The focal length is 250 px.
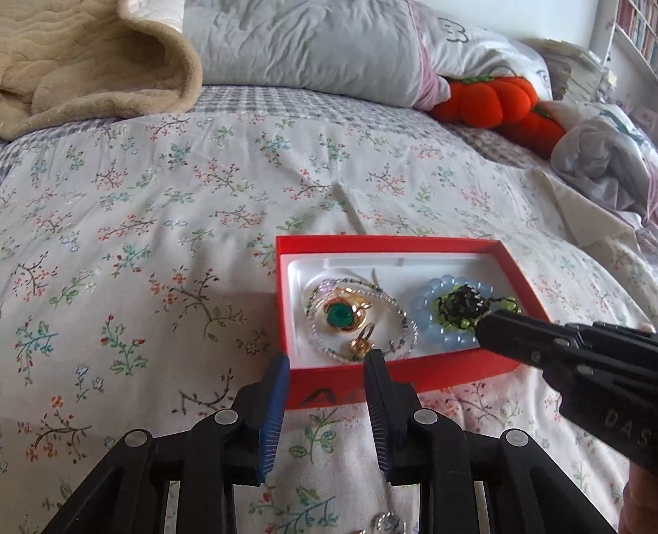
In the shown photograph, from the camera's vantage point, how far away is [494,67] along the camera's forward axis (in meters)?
0.637

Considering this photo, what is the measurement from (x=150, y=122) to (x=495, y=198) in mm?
537

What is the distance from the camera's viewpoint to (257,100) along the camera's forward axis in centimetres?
46.2

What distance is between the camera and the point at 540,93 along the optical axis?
64.8 cm

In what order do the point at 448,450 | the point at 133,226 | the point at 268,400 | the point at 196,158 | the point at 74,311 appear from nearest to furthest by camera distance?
the point at 448,450, the point at 268,400, the point at 74,311, the point at 133,226, the point at 196,158

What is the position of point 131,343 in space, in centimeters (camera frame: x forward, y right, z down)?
(16.8, -13.3, 4.5)

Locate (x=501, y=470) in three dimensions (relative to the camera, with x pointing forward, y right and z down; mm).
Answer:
(54, 42, 48)

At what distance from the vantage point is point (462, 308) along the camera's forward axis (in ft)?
0.585

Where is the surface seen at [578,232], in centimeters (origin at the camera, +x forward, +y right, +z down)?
(41.3, 45.4, -8.0)

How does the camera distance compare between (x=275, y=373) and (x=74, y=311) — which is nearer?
(x=275, y=373)

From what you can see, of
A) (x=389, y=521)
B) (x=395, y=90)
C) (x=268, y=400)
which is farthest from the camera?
(x=395, y=90)

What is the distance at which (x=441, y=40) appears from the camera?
0.617m

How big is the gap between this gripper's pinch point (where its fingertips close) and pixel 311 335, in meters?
0.036

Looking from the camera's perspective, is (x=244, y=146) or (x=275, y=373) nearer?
(x=275, y=373)

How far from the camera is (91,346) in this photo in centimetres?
15.6

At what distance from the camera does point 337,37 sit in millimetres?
509

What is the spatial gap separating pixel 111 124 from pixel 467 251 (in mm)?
484

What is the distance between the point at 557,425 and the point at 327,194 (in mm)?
349

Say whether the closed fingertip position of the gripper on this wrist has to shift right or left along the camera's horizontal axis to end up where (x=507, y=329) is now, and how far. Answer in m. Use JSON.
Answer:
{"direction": "right", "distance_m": 0.086}

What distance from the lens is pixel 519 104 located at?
60.1cm

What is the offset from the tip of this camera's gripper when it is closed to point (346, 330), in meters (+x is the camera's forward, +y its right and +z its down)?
(0.039, 0.009, -0.004)

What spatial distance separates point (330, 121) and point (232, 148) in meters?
0.164

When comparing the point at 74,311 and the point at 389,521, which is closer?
the point at 389,521

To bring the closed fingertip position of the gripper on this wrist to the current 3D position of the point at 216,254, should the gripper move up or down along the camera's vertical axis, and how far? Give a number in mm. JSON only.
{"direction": "up", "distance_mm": 53}

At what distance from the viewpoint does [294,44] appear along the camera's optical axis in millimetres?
512

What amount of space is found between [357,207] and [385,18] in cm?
57.4

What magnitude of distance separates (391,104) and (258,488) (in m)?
0.774
